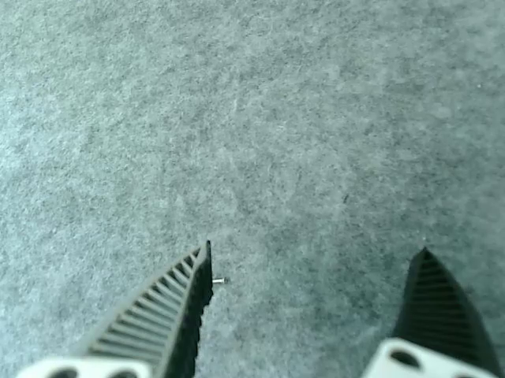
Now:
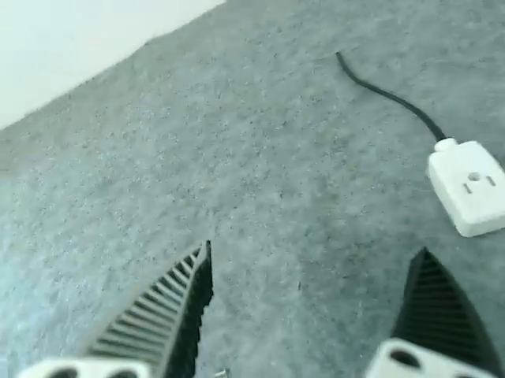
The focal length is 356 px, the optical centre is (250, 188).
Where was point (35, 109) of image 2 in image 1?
out of view
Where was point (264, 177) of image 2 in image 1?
[309, 48]
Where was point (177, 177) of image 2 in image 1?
[186, 28]
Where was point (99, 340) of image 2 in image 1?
on the gripper
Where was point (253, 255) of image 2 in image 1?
[274, 152]
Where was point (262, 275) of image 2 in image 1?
[282, 179]
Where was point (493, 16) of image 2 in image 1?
out of view
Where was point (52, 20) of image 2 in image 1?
out of view
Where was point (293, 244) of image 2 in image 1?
[332, 147]
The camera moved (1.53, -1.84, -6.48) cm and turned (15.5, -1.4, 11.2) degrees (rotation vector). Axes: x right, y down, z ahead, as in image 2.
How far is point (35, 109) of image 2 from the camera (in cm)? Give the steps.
Same point in image 1: out of view, so can't triangulate
Depth ≈ 46.5 cm
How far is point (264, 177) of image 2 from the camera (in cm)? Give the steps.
Same point in image 1: (309, 48)
Lens distortion: small
With the camera's turn undone = (309, 48) rotated by (-15.5, 1.4, -11.2) degrees = (296, 141)
Disparity in y = 141 - 177 = -36 px
Pixels from centre = 141 - 188 = -47 px
Depth = (focal length × move down - pixels from centre × move ahead) / disparity = (356 × (-1.84) - (-47) × (-6.48)) / (-36) = (-655.04 - 304.56) / (-36) = -959.6 / (-36) = 26.7 cm
